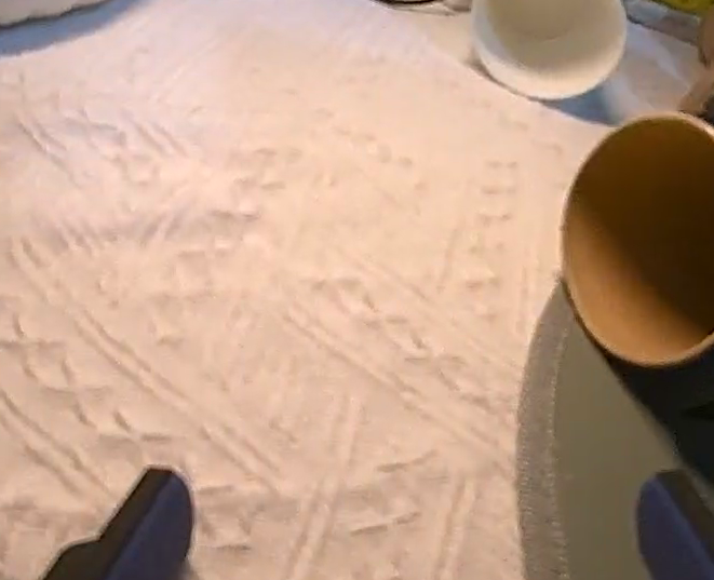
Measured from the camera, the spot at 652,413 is 0.18 m away.
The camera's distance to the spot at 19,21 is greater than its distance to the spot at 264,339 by 0.05 m.
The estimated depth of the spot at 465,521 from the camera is 0.15 m.
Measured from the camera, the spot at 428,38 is 0.31 m away.
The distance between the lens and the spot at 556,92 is 0.29 m.
